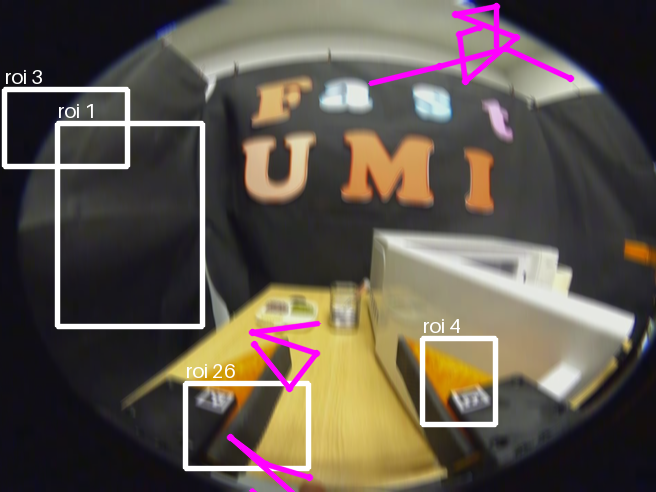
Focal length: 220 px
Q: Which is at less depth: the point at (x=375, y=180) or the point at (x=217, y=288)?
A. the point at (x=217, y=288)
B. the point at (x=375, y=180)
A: B
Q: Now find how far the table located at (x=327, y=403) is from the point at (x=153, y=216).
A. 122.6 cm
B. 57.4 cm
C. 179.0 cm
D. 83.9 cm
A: D
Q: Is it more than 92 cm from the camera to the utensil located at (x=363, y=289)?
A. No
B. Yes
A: A
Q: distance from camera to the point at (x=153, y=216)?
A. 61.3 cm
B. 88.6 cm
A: A
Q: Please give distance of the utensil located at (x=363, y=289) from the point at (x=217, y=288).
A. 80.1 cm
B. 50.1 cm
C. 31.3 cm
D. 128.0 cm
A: A
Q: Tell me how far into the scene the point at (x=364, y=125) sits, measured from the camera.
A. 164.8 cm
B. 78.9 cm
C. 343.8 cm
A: B
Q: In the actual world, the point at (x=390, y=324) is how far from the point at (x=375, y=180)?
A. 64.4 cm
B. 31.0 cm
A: A
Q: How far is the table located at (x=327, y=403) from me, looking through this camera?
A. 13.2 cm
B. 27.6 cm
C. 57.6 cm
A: B
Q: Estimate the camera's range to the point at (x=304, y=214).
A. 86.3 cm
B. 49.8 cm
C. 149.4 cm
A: A
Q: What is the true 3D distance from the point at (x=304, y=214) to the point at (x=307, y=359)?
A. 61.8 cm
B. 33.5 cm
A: A
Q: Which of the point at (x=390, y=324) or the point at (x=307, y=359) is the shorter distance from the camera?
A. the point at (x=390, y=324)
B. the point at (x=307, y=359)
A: A
